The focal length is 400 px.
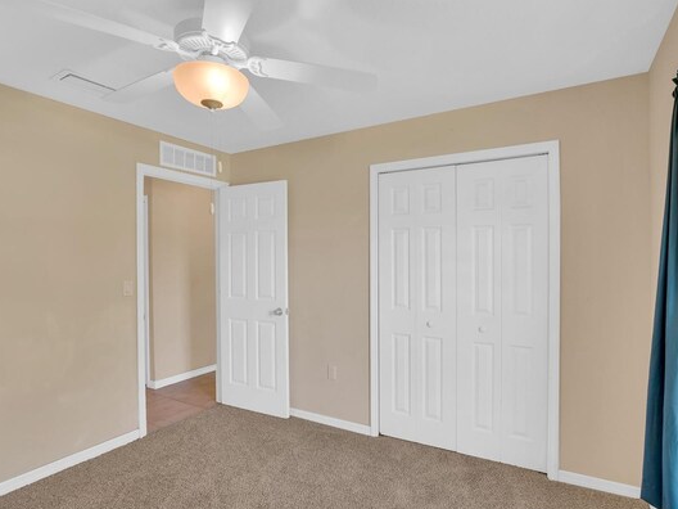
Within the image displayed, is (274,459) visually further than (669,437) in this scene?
Yes

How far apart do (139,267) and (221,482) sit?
1.69 meters

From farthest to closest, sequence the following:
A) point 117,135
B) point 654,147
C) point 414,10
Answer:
point 117,135, point 654,147, point 414,10

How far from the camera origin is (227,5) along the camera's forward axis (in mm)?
1364

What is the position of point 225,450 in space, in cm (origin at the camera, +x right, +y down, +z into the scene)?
(-81, 140, 287)

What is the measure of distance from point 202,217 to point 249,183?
4.57ft

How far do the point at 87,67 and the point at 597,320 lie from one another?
318 centimetres

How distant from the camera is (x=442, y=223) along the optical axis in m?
2.79

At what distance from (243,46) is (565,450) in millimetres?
2783

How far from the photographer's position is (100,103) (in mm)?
2767

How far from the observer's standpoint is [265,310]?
11.6 ft

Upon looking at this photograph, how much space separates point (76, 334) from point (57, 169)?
110 cm

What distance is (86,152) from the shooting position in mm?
2868

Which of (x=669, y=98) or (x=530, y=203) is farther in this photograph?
(x=530, y=203)

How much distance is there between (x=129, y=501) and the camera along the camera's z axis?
2.30 m

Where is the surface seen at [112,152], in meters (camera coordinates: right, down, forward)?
(-1.64, -0.74, 3.01)

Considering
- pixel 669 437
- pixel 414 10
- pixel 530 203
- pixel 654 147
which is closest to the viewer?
pixel 669 437

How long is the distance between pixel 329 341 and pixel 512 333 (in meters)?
1.44

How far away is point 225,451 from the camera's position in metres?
2.85

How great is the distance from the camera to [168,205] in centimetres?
454

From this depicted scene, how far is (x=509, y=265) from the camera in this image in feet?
8.34

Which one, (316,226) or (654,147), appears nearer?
(654,147)

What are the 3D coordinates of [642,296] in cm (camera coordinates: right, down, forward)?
(171, 24, 215)
